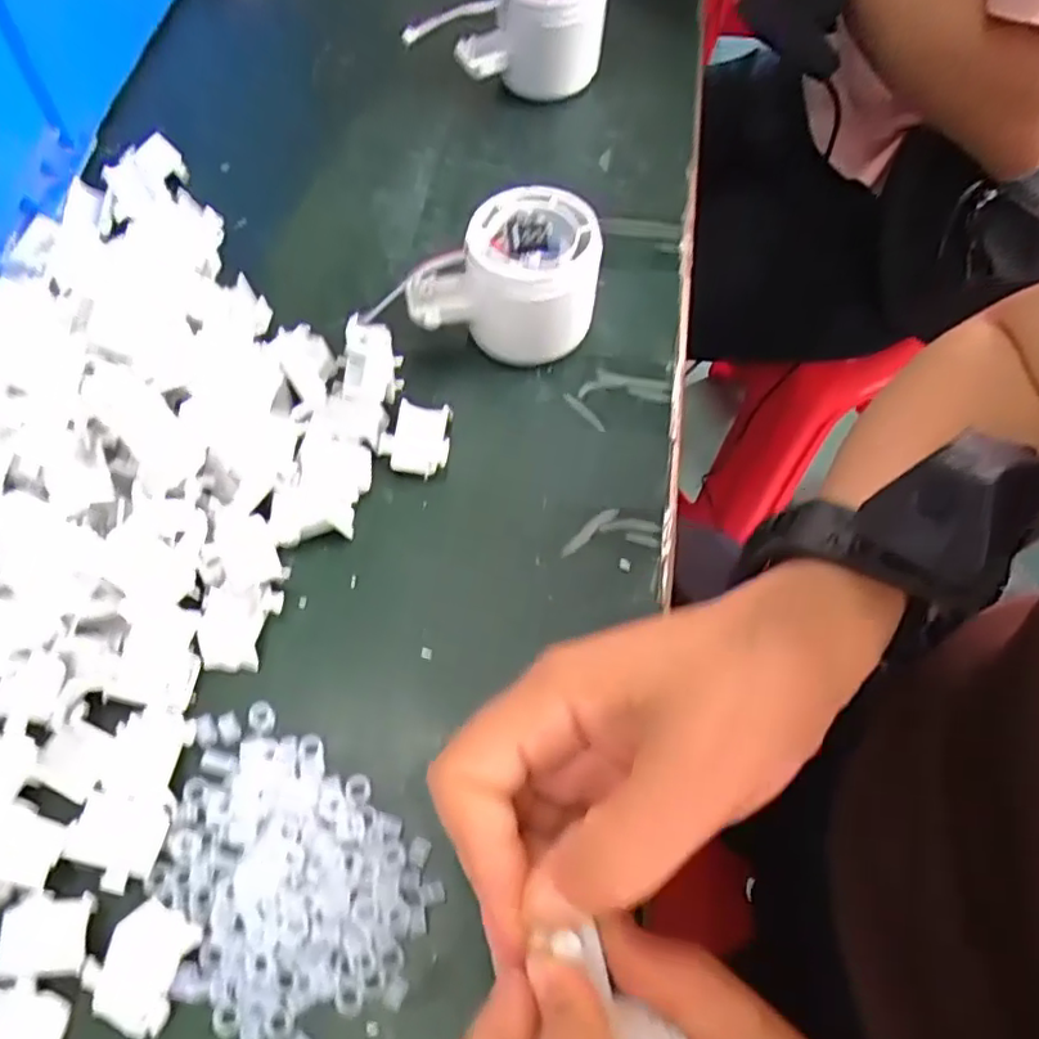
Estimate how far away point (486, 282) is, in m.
0.303
